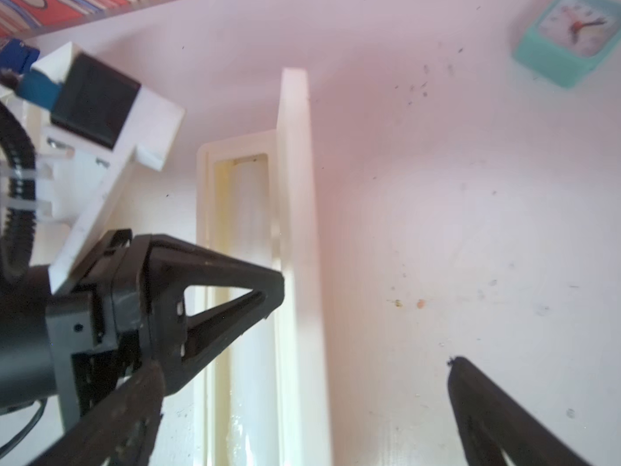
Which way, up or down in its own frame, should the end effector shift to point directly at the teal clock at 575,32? up
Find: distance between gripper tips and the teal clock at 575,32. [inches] 14.3 inches
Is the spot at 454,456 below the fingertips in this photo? yes
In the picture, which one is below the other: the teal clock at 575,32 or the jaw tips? the jaw tips
